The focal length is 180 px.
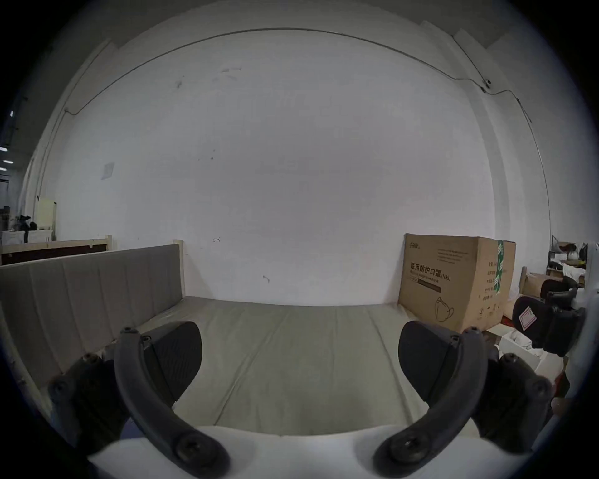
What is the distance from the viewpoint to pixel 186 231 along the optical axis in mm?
1032

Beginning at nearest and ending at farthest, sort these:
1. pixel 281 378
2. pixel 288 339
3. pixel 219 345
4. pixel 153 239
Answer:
pixel 281 378 < pixel 219 345 < pixel 288 339 < pixel 153 239

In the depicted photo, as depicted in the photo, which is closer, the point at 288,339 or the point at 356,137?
the point at 288,339

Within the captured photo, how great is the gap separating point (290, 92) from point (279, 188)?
2.507ft

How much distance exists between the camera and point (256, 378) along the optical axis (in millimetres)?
430

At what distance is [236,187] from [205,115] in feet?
2.212

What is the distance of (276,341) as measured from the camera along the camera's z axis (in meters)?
0.661

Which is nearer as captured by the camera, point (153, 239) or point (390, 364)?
point (390, 364)

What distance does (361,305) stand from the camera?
1073 millimetres

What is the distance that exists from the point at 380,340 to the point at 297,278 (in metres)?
0.600

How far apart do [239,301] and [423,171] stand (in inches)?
63.44

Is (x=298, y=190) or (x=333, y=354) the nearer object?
(x=333, y=354)

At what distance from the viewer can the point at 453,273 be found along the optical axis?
64.2 centimetres

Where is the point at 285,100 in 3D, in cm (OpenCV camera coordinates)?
(-9.9, -100.0, 100.7)

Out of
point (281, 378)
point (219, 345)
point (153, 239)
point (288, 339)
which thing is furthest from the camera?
point (153, 239)

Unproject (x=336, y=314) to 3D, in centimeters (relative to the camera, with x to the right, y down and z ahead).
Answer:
(21.0, 42.7, 95.7)

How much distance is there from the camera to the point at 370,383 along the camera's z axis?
1.327 ft

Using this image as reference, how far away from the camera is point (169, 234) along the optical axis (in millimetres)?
1026

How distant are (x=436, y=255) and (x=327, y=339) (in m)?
0.721

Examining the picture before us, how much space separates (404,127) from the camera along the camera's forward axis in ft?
3.404

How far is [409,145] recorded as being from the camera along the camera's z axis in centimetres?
104.9

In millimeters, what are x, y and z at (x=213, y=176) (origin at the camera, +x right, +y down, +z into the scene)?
(-562, -414, 1024)

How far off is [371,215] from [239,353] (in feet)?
3.422
